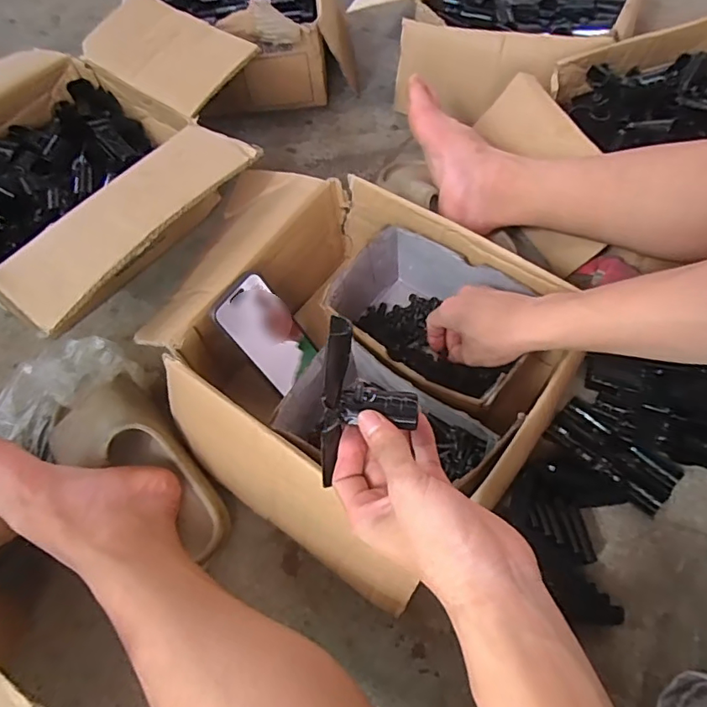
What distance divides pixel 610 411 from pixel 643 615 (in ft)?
0.65

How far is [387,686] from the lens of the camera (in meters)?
0.46

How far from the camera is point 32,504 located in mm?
433

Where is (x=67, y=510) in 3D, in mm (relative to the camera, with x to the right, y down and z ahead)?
(-242, 132, 438)

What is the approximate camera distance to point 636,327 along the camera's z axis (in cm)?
39.3

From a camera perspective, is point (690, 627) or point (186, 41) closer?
point (690, 627)

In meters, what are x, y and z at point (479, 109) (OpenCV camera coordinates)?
(0.202, -0.392, 0.825)

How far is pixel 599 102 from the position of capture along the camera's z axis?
0.70 meters

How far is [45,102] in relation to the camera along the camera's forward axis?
30.43 inches

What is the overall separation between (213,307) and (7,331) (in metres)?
0.36

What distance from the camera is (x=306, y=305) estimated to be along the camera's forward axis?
2.192ft

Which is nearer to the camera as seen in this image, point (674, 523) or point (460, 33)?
point (674, 523)

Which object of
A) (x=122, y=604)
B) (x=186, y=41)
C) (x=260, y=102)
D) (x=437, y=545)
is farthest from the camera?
(x=260, y=102)

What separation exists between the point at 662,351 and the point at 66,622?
58.7 cm

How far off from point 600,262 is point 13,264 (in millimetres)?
682

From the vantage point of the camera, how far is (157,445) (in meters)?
0.53

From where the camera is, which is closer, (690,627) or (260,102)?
(690,627)

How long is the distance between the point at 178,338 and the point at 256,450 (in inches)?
5.42

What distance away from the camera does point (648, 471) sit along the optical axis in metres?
0.54

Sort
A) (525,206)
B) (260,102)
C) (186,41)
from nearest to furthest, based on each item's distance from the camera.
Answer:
(525,206), (186,41), (260,102)

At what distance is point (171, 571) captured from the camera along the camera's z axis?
0.42 meters

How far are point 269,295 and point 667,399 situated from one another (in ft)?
1.45

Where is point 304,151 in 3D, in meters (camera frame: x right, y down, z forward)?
(-0.079, -0.327, 0.832)
